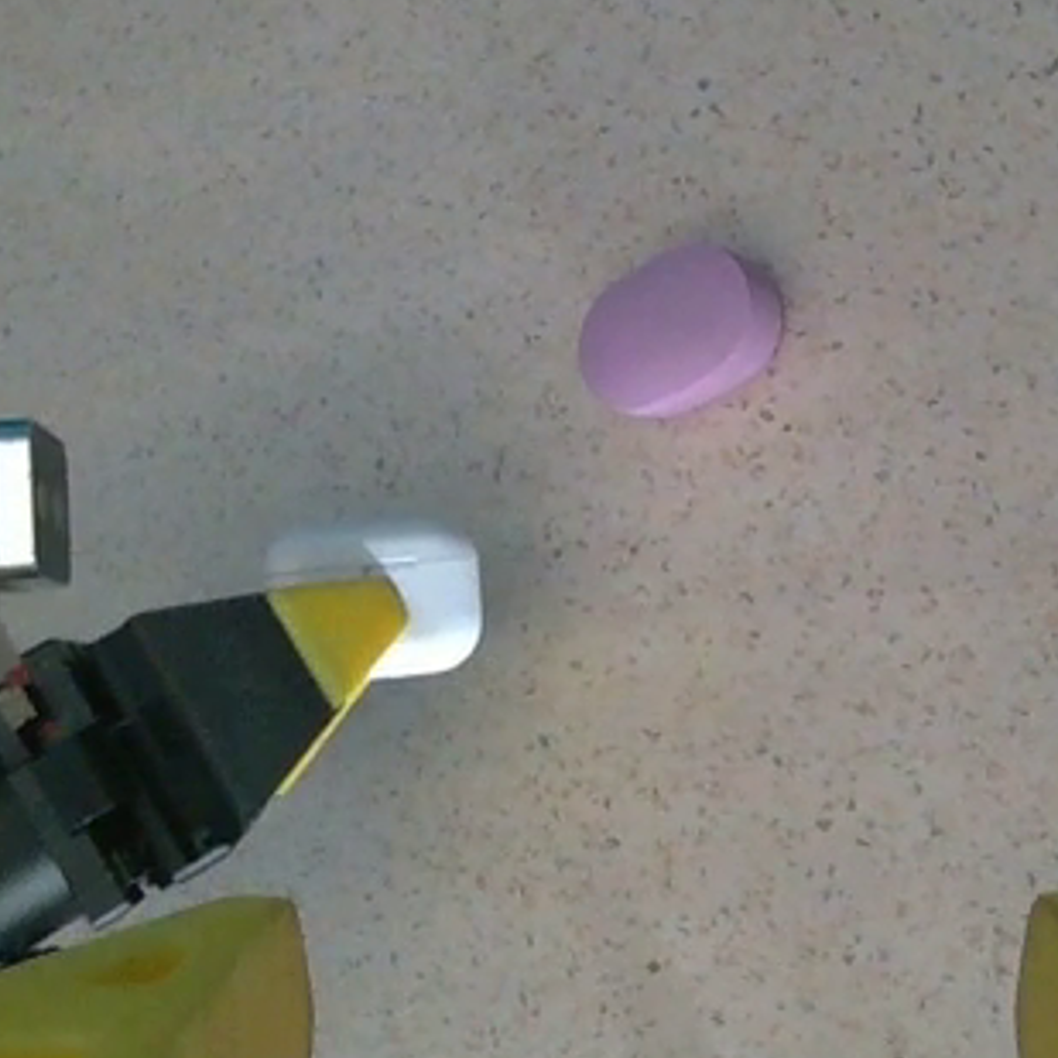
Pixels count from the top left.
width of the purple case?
Best guess: 6.0 centimetres.
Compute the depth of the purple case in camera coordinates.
The camera is 37.2 centimetres from the purple case.
